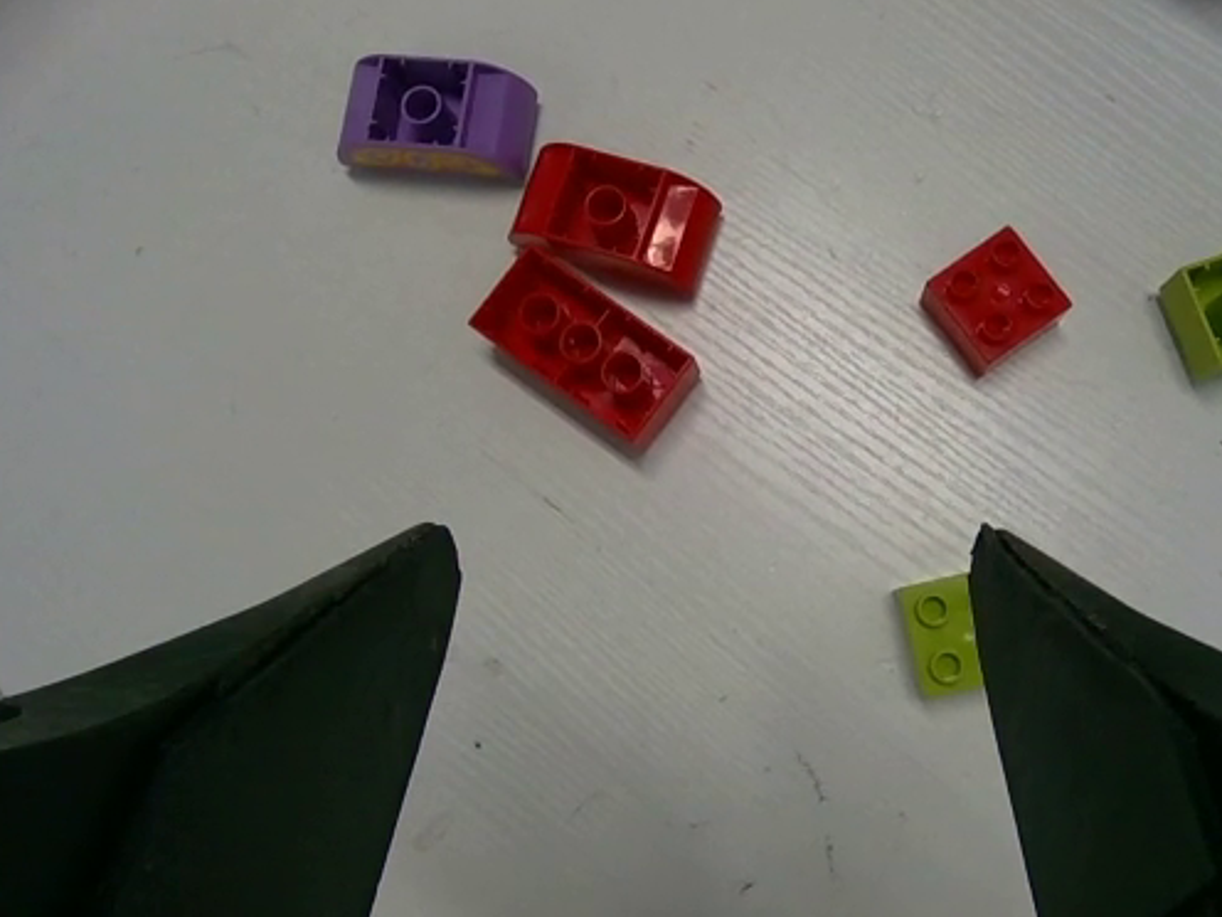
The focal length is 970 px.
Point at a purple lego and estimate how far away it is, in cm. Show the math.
Position in the image: (420, 114)
Opposite edges: (349, 107), (533, 124)
Size in pixels = √((533 - 349)² + (124 - 107)²) = 185 px
Real size ≈ 5.9 cm
Distance from the camera = focal length × real size / size in pixels = 970 × 5.9 / 185 = 30.9 cm
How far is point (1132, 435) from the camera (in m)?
0.297
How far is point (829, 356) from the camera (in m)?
0.308
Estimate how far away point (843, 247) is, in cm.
31.3
